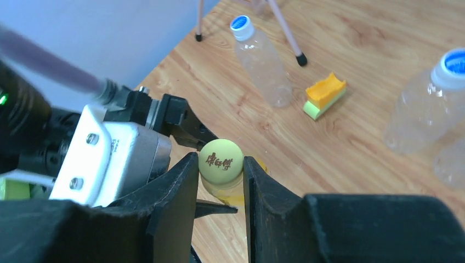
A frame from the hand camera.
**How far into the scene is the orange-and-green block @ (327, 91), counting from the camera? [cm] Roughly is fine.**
Its depth is about 42 cm.

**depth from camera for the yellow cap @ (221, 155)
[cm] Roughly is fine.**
The yellow cap @ (221, 155) sits about 15 cm away.

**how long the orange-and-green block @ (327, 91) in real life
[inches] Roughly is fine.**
Approximately 3 in.

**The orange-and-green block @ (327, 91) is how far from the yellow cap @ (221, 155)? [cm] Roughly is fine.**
34 cm or so.

